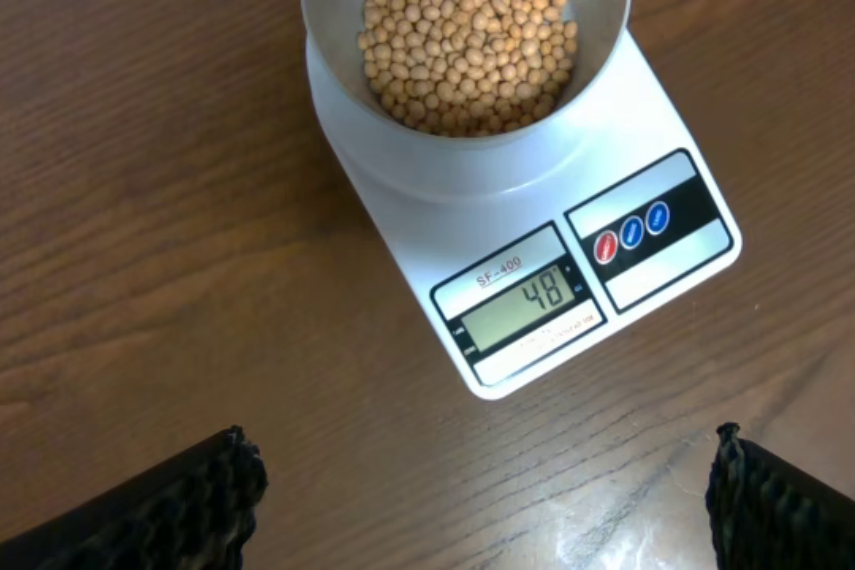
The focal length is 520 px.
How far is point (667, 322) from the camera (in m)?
0.262
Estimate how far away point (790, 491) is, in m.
0.079
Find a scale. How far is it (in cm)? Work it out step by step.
Position in the image: (554, 228)
Opposite edges: (381, 232), (656, 78)
Size in the image = √((656 − 381)² + (232 − 78)²) = 315 px
Physical size ≈ 15.1 cm
Depth = focal length × physical size ÷ size in the image = 520 × 15.1 ÷ 315 = 24.9 cm
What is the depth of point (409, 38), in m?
0.217
